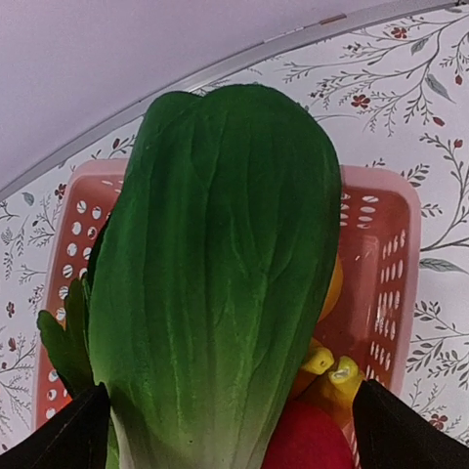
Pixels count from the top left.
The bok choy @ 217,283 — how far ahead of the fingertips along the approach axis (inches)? 0.4
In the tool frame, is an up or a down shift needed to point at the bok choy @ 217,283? up
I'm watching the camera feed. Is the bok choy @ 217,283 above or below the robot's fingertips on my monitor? Above.
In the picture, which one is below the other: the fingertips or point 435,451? Point 435,451.
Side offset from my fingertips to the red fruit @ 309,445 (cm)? right: 3.1
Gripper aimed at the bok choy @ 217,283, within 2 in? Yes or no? Yes.
